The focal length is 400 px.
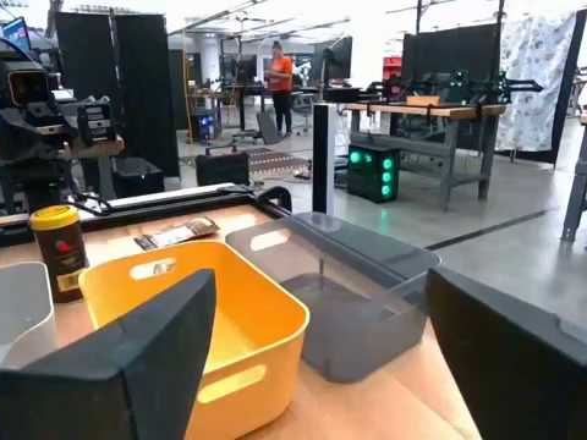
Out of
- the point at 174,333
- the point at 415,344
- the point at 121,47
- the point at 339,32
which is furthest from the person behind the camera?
the point at 339,32

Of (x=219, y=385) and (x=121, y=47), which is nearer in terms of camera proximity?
(x=219, y=385)

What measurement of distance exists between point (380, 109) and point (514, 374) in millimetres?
3367

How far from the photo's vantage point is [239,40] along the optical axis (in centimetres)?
454.8

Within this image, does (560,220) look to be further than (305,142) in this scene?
No

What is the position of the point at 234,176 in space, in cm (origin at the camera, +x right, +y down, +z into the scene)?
(-50.8, -37.0, 337.7)

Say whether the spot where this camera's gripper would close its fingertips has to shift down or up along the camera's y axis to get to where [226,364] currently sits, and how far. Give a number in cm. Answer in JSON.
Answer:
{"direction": "down", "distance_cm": 7.4}

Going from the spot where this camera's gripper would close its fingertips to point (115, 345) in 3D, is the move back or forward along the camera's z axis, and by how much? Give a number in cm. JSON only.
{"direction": "back", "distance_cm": 4.6}

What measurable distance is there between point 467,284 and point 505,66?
13.995 ft

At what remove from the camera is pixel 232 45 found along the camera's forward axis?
15.148 feet

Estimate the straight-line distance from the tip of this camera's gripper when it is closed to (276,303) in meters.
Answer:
0.223

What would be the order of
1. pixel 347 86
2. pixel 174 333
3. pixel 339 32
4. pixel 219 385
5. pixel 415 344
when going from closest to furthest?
1. pixel 174 333
2. pixel 219 385
3. pixel 415 344
4. pixel 347 86
5. pixel 339 32

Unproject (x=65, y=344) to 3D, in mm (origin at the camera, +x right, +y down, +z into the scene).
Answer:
(-217, 118, 368)

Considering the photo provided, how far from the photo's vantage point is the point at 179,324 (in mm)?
77

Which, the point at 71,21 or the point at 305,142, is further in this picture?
the point at 305,142

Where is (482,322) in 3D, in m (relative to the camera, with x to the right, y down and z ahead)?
(0.039, 0.021, 0.082)

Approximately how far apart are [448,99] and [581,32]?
1.557m

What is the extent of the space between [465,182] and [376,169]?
2.615ft

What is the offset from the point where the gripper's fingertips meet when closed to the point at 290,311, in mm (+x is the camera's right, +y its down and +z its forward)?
(-10, 52, 198)

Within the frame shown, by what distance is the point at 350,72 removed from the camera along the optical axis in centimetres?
416.7

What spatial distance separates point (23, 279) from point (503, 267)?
2303mm

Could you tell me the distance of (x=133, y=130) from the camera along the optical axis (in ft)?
11.154

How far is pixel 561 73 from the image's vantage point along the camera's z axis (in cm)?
363.5

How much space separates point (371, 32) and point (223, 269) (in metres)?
4.258

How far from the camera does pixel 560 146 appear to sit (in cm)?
408.3

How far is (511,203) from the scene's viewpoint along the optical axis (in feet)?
10.705

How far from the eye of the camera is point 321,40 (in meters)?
4.579
